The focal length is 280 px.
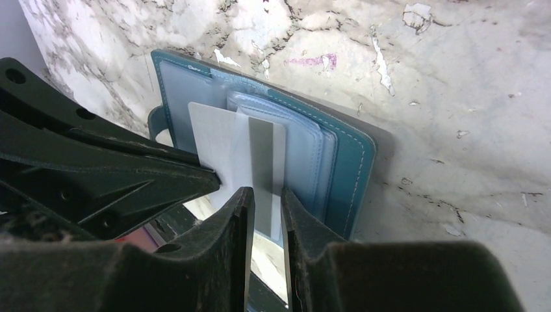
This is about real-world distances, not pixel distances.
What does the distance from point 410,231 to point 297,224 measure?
0.05m

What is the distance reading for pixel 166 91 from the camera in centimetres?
18.8

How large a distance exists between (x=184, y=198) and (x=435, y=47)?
0.487 ft

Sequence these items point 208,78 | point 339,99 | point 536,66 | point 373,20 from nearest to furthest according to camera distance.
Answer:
point 536,66, point 373,20, point 339,99, point 208,78

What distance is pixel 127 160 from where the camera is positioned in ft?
0.49

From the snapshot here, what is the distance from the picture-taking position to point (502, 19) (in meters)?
0.07

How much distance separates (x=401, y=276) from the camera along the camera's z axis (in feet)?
0.10

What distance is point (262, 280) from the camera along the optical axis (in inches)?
9.36

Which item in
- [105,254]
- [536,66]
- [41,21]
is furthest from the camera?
[41,21]

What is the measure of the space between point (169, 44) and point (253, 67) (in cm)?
7.8

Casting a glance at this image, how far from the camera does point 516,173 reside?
0.266 feet

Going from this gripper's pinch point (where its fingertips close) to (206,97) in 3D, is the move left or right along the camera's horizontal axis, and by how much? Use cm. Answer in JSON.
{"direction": "left", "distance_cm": 3.5}

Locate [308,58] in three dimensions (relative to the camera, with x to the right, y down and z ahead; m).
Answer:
(0.013, -0.040, 0.113)

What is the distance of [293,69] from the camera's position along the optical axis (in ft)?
0.40

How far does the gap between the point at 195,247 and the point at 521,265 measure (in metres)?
0.10

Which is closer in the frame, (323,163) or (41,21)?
(323,163)

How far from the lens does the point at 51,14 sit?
0.34 m

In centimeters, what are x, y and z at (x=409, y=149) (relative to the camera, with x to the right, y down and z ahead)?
(4.7, -0.3, 10.0)

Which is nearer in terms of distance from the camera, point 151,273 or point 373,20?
point 151,273

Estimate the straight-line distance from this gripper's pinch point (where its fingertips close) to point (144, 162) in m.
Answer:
0.07

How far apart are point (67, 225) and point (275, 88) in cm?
13.5

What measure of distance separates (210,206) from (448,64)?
0.21m

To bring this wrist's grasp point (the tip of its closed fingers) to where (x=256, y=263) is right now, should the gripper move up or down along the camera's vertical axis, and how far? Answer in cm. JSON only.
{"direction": "down", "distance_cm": 6.8}

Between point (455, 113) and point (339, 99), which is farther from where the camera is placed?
point (339, 99)

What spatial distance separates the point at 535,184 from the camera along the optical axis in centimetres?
7.9

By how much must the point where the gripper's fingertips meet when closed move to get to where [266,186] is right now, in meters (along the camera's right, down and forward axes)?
(-0.001, -0.003, 0.007)

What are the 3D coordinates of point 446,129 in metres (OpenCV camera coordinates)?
(0.054, -0.009, 0.089)
